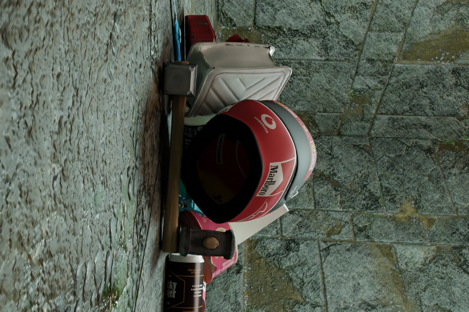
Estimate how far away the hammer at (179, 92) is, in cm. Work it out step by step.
Edge pixels: (181, 61), (163, 252)
Actual size across the line of sight ≈ 32.2 cm
Size in the image = √((181 - 163)² + (252 - 61)²) = 192 px
Focal length ≈ 470 px
Depth = focal length · actual size / size in the image = 470 · 32.2 / 192 = 78.8 cm
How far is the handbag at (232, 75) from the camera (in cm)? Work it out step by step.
Edge pixels: (196, 73), (291, 73)
Actual size across the line of sight ≈ 18.2 cm
Size in the image = 291 - 196 = 95 px
Depth = focal length · actual size / size in the image = 470 · 18.2 / 95 = 90.0 cm
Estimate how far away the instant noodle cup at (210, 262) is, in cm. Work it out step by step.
Edge pixels: (181, 211), (211, 281)
Actual size across the line of sight ≈ 17.7 cm
Size in the image = √((211 - 181)² + (281 - 211)²) = 76 px
Depth = focal length · actual size / size in the image = 470 · 17.7 / 76 = 109.5 cm
